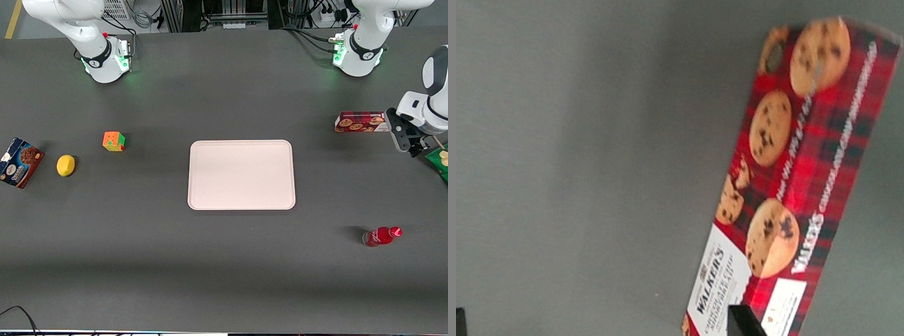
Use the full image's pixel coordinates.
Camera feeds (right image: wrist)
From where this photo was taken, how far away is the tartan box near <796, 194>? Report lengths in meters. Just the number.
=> 0.248
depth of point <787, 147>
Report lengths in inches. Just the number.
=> 10.3
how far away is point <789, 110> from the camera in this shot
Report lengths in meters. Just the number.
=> 0.266
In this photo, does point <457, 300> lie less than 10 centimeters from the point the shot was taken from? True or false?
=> False.
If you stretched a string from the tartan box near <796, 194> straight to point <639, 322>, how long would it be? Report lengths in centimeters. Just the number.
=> 16.9
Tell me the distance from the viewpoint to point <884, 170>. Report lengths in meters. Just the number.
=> 0.368
